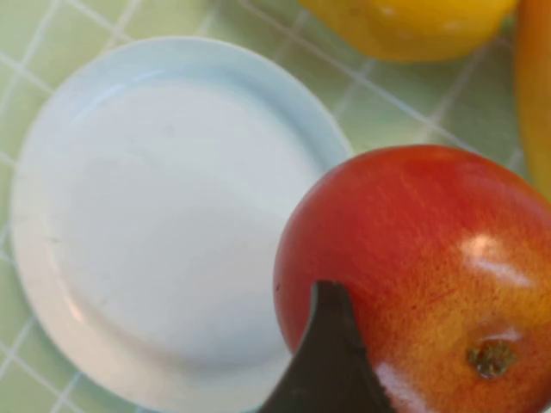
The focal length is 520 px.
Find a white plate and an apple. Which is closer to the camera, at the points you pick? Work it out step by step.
White plate: at (156, 216), depth ≈ 28.2 cm
Apple: at (413, 259), depth ≈ 11.4 cm
Depths: 11.4 < 28.2
Answer: apple
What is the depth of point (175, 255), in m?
0.28
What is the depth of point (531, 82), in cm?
20.7
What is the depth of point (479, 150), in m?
0.25
